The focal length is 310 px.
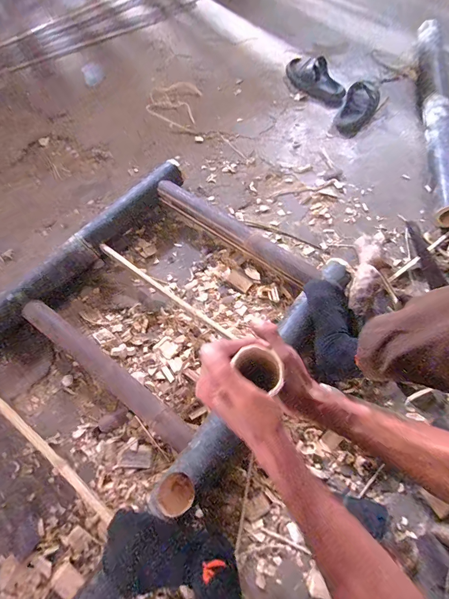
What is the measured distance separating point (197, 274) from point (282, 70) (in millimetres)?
903

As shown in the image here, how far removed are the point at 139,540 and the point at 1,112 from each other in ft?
4.212

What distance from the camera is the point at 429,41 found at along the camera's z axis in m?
1.109

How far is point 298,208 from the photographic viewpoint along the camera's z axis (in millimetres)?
855

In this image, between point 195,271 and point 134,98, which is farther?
point 134,98

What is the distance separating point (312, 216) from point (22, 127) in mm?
962

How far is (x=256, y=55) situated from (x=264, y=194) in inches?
29.09

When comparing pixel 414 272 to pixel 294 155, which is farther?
pixel 294 155

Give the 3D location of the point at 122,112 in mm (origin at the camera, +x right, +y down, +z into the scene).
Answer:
(-341, -623, 1025)

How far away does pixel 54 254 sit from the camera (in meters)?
0.698

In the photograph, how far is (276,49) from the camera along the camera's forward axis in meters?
1.227

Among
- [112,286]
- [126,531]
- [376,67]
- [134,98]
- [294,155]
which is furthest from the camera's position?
[376,67]

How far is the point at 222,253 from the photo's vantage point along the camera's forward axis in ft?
2.563

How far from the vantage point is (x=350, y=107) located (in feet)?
3.288

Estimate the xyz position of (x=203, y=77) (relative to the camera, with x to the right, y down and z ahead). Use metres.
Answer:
(-0.076, -0.817, 1.131)

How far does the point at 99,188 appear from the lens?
0.888 m

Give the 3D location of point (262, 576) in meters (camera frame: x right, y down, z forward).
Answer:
(0.062, 0.458, 0.509)

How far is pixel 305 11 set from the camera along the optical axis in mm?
1349

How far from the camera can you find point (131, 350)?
0.672 m

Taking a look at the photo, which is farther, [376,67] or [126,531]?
[376,67]

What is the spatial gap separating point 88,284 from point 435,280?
838 millimetres

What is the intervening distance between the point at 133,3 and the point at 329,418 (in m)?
1.896

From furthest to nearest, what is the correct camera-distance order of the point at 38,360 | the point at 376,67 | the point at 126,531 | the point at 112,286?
the point at 376,67, the point at 112,286, the point at 38,360, the point at 126,531
